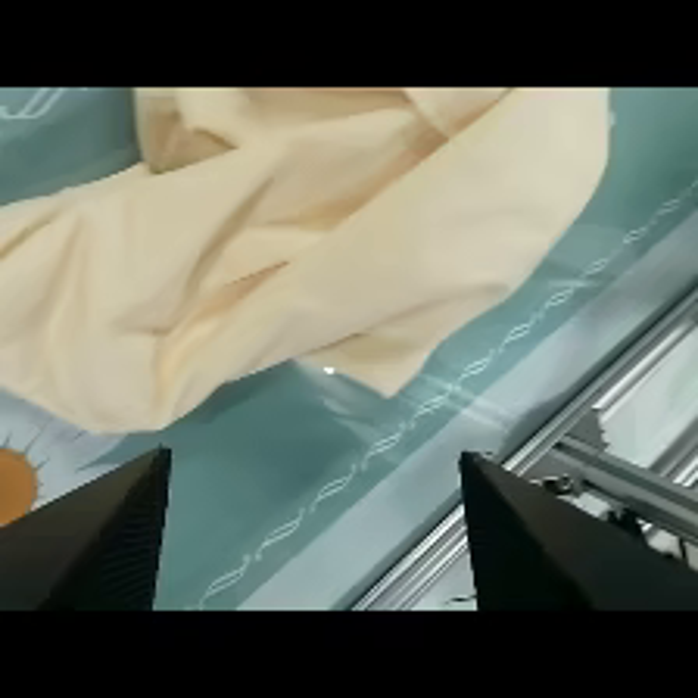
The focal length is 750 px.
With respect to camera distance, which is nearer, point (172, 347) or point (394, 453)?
point (172, 347)

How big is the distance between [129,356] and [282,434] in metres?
0.094

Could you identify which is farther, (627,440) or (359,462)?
(627,440)

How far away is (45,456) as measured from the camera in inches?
11.46

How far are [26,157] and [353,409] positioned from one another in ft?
0.622

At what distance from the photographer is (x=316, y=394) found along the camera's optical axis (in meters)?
0.359

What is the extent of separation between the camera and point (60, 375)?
0.284 m

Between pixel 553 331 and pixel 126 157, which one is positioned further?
pixel 553 331

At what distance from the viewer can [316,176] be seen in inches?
12.37

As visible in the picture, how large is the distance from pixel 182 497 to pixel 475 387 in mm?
179

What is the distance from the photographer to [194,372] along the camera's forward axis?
0.298 metres

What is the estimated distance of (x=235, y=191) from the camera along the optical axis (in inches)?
11.32

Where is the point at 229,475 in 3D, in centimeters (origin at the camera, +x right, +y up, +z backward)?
(-4.4, -5.2, -34.3)

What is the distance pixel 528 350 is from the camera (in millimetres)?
438

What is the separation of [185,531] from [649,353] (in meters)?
0.331

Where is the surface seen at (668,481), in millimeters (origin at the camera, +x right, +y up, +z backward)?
(185, -65, -403)

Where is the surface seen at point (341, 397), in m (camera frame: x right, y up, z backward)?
(0.008, -0.018, -0.369)

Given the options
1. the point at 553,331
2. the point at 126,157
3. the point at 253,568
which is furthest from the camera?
the point at 553,331

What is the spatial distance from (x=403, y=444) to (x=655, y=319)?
0.722ft

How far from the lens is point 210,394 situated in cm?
32.7

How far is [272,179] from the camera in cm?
29.9

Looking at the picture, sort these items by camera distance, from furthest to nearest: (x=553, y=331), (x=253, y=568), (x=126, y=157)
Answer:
(x=553, y=331) → (x=253, y=568) → (x=126, y=157)

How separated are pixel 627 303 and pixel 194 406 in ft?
1.009
